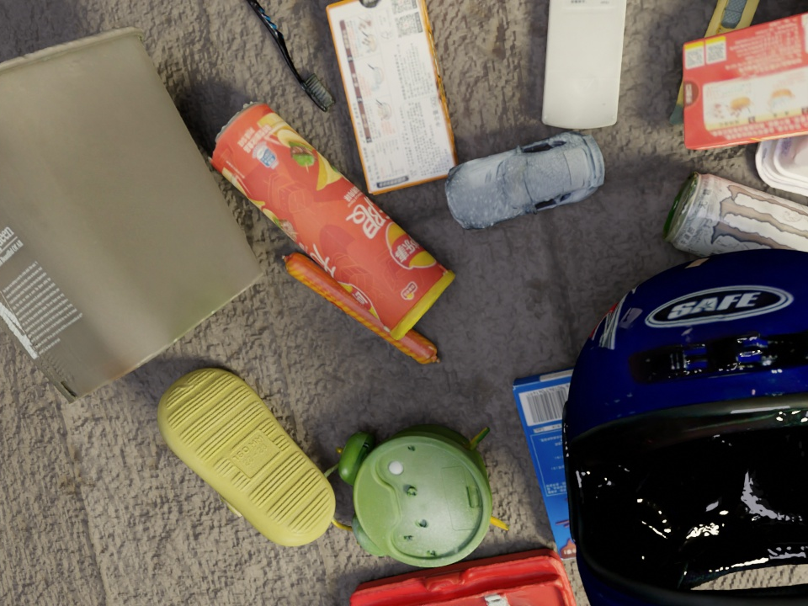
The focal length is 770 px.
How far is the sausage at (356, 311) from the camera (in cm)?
66.3
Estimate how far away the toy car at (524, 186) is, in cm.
59.3
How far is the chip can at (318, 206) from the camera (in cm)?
62.9
